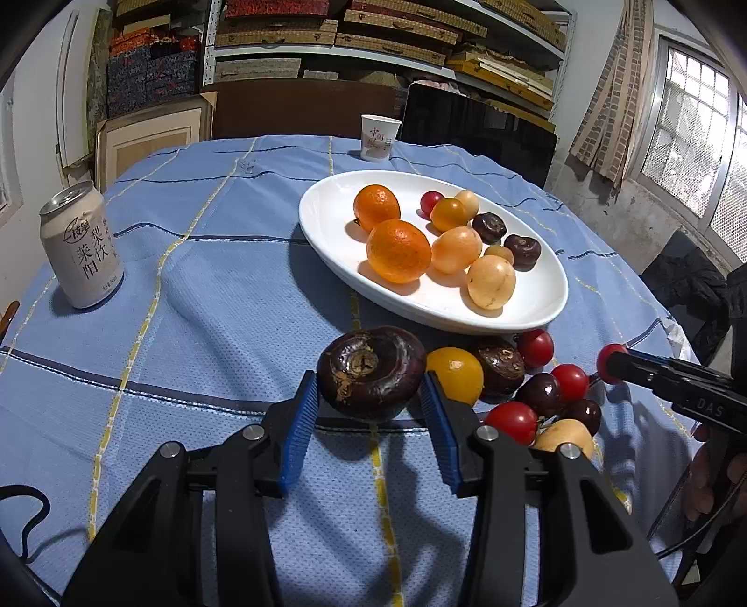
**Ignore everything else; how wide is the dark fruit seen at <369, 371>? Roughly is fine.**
42mm

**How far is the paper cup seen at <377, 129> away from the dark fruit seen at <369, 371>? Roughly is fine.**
455mm

